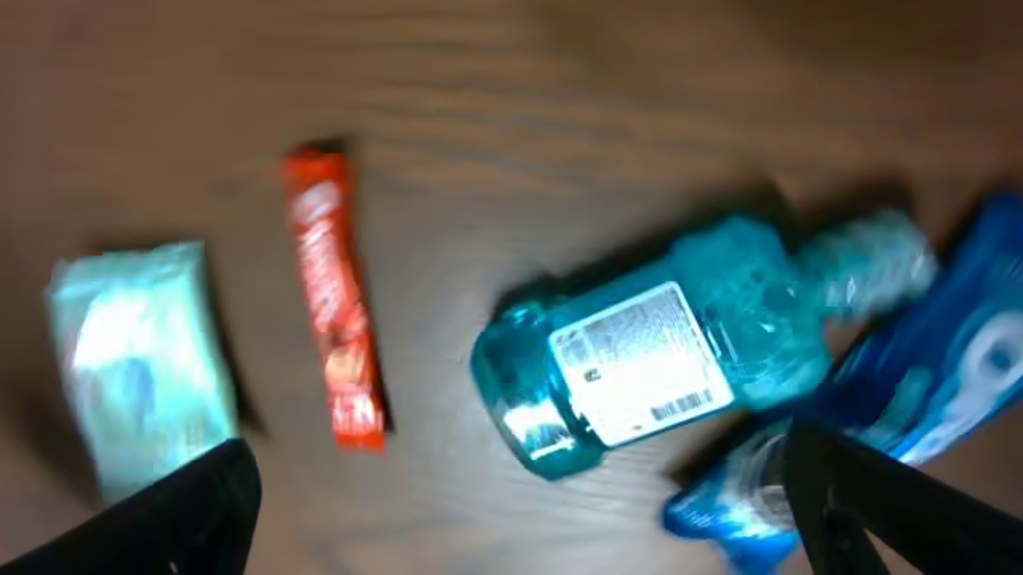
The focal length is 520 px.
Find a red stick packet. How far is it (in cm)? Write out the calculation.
Position in the image: (336, 296)
Endpoints: (314, 143), (360, 448)
Apparent span = sqrt((360 - 314)**2 + (448 - 143)**2) = 308 px
Actual span ~ 15.5 cm
Distance = focal length * actual span / apparent span = 520 * 15.5 / 308 = 26.2 cm
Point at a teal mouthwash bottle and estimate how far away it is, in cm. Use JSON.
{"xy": [656, 360], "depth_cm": 19.9}
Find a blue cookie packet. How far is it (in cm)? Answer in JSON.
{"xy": [943, 360], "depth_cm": 18.8}
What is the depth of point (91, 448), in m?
0.269
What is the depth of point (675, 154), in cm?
21.4
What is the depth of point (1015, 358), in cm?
18.1
